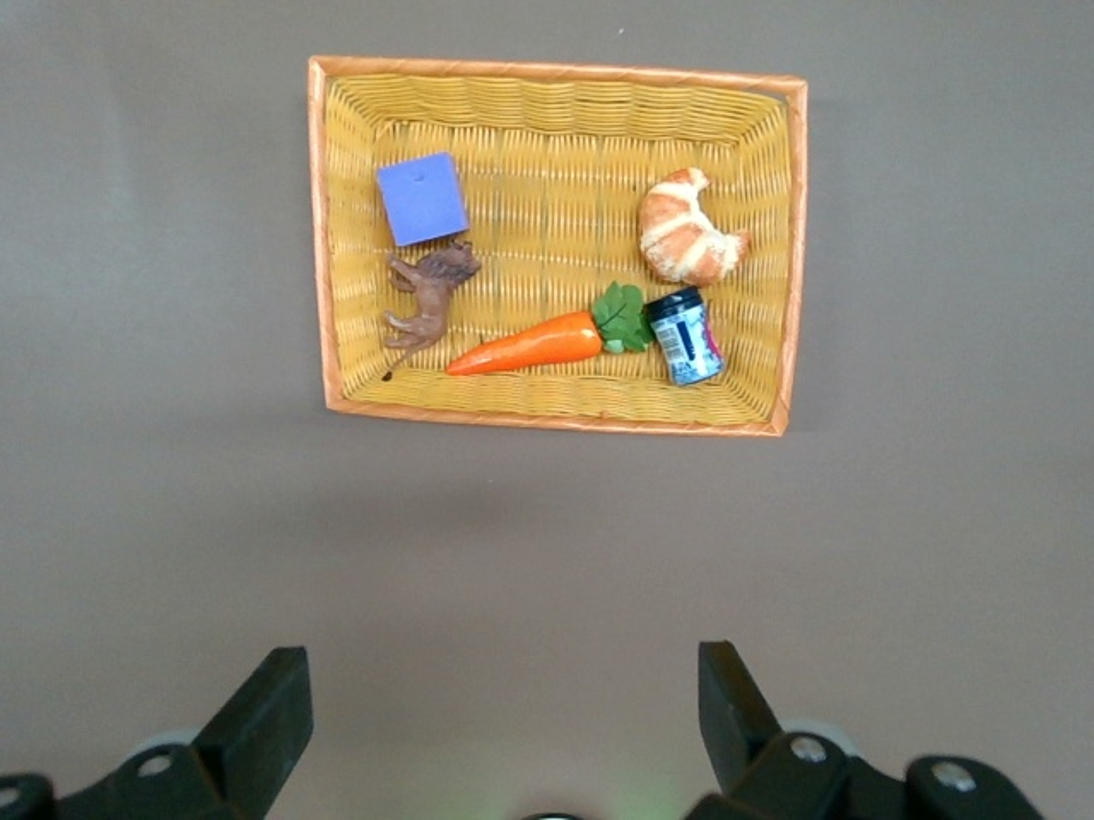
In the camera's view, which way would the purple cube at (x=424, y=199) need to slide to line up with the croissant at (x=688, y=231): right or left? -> right
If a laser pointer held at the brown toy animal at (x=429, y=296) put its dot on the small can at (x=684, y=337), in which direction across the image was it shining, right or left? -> right
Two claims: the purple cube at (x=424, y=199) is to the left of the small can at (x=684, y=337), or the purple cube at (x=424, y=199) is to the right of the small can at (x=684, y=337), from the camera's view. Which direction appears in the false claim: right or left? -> right
